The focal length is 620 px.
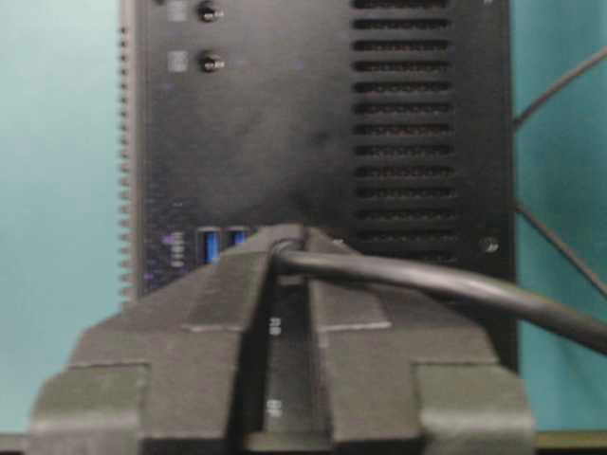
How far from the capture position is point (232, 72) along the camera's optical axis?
0.586 ft

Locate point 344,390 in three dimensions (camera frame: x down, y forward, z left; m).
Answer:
(0.020, 0.081, -0.006)

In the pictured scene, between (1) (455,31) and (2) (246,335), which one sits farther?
(1) (455,31)

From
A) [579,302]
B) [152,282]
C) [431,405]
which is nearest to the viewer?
[431,405]

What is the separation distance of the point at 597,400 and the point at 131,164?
0.336m

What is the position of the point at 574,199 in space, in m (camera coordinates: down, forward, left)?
(-0.023, 0.377, -0.168)

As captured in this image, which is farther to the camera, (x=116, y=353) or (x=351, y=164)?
(x=351, y=164)

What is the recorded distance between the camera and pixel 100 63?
1.184 feet

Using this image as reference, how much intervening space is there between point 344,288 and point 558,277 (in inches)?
12.36

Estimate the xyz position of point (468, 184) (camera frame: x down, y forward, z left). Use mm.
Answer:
(-16, 184, -50)

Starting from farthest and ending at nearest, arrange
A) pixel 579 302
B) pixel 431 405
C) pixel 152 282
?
pixel 579 302 > pixel 152 282 > pixel 431 405

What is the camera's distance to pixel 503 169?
18.4cm

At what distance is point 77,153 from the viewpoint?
14.30 inches

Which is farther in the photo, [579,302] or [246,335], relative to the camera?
[579,302]

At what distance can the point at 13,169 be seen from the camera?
365mm

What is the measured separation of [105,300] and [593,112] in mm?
316

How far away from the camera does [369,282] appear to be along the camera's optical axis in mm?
108

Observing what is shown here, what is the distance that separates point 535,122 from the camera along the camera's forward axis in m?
0.374

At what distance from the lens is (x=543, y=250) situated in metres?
0.381

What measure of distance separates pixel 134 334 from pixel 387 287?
1.74 inches

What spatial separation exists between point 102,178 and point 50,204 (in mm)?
35

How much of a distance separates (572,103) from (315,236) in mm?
289

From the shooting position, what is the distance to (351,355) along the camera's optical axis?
0.272ft
